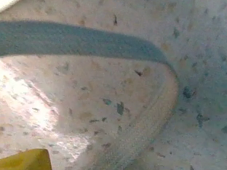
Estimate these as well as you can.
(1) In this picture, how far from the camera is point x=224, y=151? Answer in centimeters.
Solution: 11.3 cm
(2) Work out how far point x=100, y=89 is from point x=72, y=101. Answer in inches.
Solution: 0.5 in
